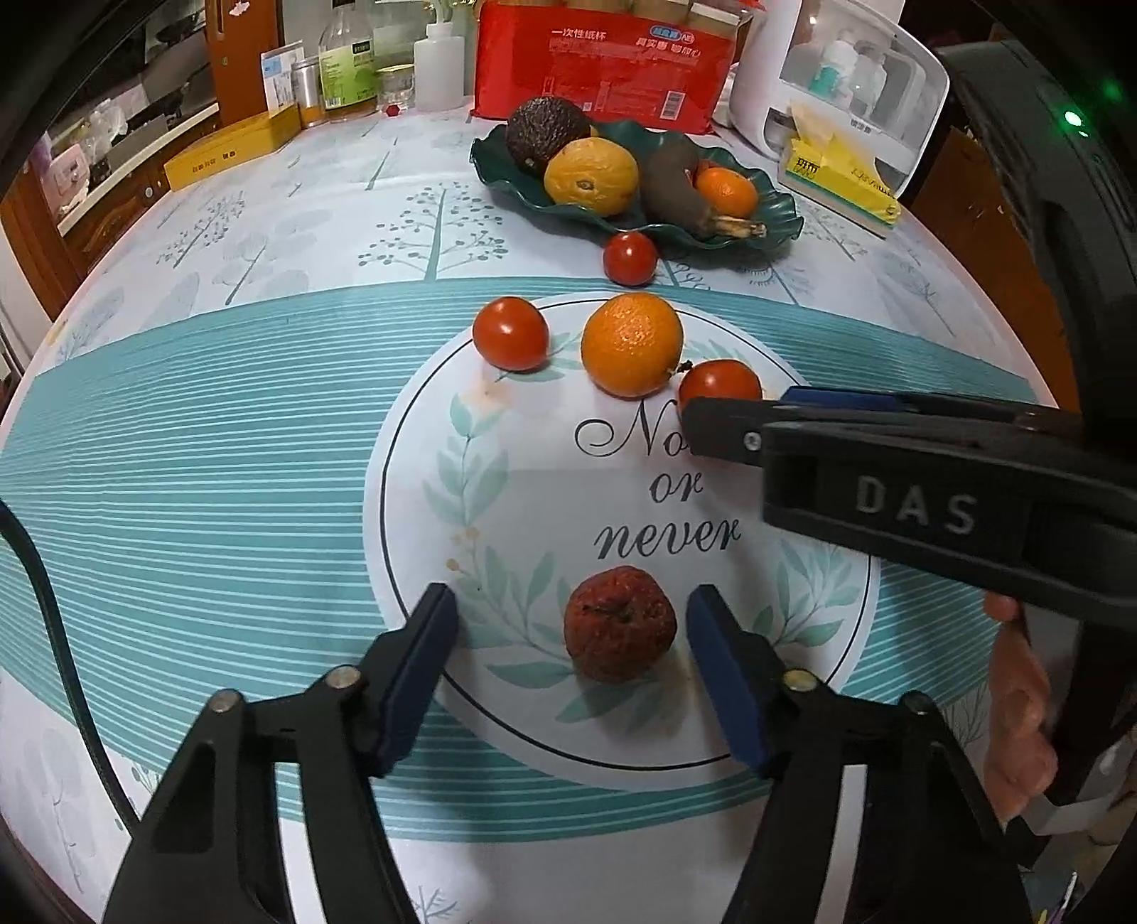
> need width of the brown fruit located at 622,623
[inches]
1.1 inches
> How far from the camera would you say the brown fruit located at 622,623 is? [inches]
4.0 inches
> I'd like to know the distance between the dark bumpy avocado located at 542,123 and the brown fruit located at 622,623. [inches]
11.7 inches
